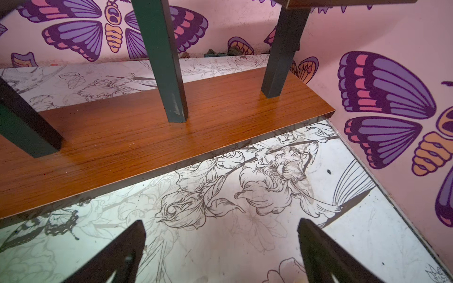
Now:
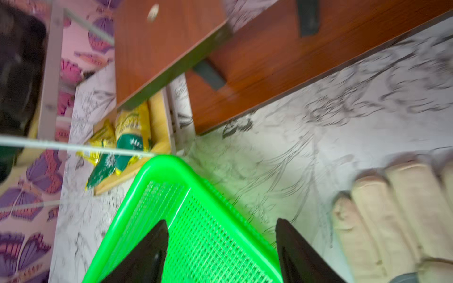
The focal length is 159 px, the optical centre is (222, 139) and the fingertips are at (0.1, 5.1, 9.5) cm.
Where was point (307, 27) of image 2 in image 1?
[175, 113]
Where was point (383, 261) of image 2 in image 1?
out of view
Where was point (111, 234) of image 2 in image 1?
out of view
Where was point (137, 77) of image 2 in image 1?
out of view
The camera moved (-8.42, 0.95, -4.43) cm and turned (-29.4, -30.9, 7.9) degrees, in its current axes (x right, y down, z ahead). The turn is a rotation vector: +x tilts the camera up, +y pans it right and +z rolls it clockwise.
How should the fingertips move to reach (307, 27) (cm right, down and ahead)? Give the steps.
Same point in image 1: (175, 113)
Lens distortion: small
Corrected for the turn = (175, 113) rotated by (29.4, 30.9, -7.9) degrees = (253, 14)
Disparity in x = 253 - 307 = -54 px
Pixels from centre = 253 - 222 = 31 px
Depth = (focal length · move right - pixels from centre · move ahead) / disparity = (159 · (-8.42) - 31 · (-4.43)) / (-54) = (-1338.78 - (-137.33)) / (-54) = -1201.45 / (-54) = 22.2 cm
Right of the camera ≈ 11.8 cm
Down from the camera ≈ -14.6 cm
Offset = (right, down, depth) - fingertips = (11.8, -14.6, 22.2) - (0.1, 5.1, 9.5) = (11.7, -19.7, 12.7) cm
Would closing now pinch that exact spot? no
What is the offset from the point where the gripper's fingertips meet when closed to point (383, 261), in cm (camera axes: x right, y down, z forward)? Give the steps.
Same point in image 1: out of view, so can't triangulate
Estimated depth ≈ 16.6 cm
Right of the camera ≈ 16.8 cm
Down from the camera ≈ 12.0 cm
Offset = (right, down, depth) - fingertips = (16.8, 12.0, 16.6) - (0.1, 5.1, 9.5) = (16.7, 6.9, 7.1) cm
Would closing now pinch that exact spot? no
